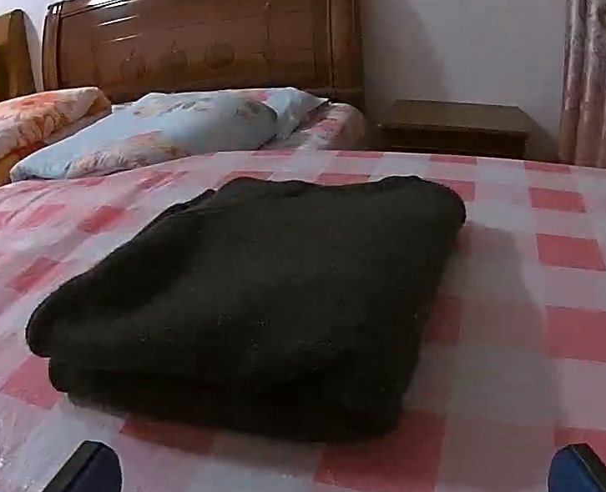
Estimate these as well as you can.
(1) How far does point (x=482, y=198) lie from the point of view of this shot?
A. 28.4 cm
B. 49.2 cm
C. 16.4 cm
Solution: B
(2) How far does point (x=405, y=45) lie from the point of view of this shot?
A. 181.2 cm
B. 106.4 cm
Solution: A
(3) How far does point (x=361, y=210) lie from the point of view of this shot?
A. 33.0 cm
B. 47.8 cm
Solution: A
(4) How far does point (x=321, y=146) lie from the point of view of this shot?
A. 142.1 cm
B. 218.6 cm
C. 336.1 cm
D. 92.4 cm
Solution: A
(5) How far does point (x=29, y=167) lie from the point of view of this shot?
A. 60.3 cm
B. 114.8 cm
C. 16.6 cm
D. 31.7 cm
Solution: B
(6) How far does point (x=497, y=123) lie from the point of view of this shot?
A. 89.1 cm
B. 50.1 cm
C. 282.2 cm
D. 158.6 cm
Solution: D
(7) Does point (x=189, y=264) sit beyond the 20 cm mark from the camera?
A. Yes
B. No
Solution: A
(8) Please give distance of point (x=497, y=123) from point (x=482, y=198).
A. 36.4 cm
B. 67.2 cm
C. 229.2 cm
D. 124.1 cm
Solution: D
